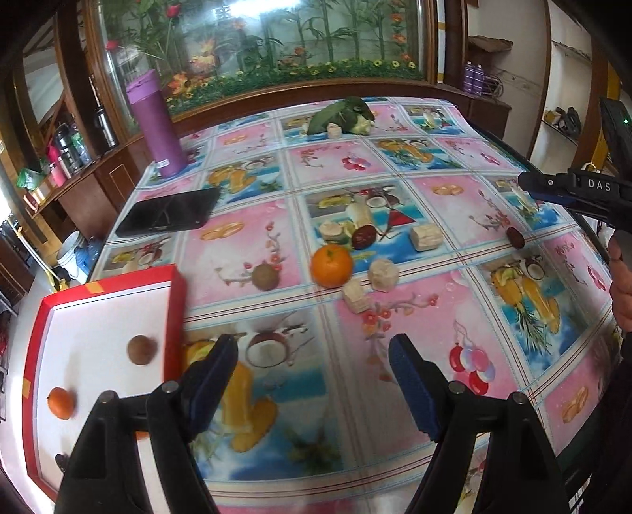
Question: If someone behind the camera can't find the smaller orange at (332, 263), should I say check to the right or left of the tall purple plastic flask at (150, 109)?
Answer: Right.

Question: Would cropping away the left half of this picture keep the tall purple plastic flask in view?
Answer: No.

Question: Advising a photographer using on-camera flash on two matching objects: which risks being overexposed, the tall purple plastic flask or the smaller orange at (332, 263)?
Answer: The smaller orange.

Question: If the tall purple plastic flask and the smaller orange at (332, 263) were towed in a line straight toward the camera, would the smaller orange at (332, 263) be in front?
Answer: Yes.

